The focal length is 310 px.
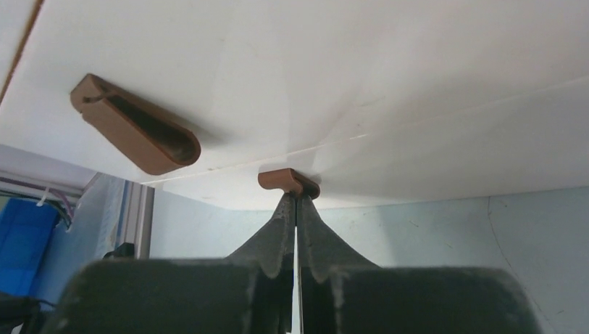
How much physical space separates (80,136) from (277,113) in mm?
87

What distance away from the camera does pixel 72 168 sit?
0.563 metres

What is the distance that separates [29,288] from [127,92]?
2.394ft

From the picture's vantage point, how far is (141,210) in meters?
0.381

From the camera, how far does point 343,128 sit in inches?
3.70

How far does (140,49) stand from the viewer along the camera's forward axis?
0.228 ft

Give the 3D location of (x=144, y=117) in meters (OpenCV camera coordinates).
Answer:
(-0.044, -0.014, 0.092)

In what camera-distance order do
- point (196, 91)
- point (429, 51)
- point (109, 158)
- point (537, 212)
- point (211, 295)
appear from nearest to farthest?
point (211, 295) → point (429, 51) → point (196, 91) → point (537, 212) → point (109, 158)

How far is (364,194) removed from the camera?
0.497 ft

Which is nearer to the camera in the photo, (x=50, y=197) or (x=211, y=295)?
(x=211, y=295)

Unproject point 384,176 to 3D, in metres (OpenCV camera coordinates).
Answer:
(0.037, 0.004, 0.126)

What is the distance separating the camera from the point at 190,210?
0.996 feet

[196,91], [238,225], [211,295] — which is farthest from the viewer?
[238,225]

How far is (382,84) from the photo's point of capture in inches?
2.86

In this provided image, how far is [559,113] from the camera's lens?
0.073 metres

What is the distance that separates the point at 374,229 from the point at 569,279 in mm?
79

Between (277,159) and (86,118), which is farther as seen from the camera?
(277,159)

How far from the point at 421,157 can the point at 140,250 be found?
0.335m

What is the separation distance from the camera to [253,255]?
0.256 feet

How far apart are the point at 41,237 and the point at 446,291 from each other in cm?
81.8

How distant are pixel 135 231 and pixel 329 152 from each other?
0.336m

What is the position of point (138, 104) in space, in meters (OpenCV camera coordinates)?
(-0.045, -0.018, 0.091)

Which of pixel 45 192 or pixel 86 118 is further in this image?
pixel 45 192
